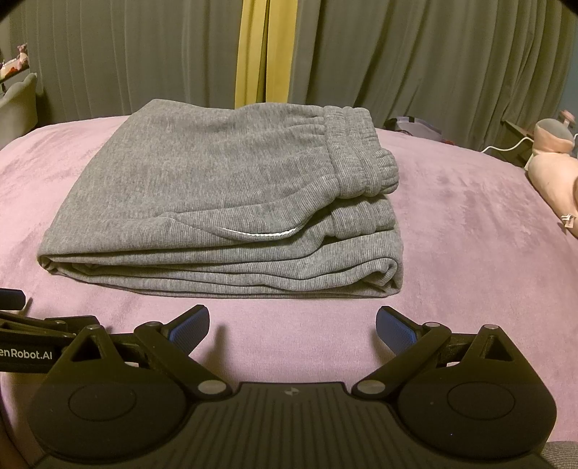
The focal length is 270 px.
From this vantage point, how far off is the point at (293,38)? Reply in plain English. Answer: From the viewpoint of this photo, the point at (293,38) is 31.9 inches away.
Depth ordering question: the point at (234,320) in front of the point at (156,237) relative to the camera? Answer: No
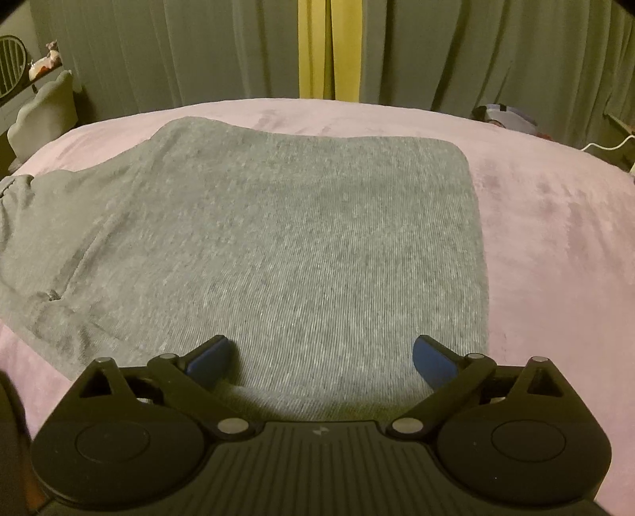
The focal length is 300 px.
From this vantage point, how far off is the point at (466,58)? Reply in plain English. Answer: From the viewpoint of this photo, the point at (466,58) is 29.4 inches away.
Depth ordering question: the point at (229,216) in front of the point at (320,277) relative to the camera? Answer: No
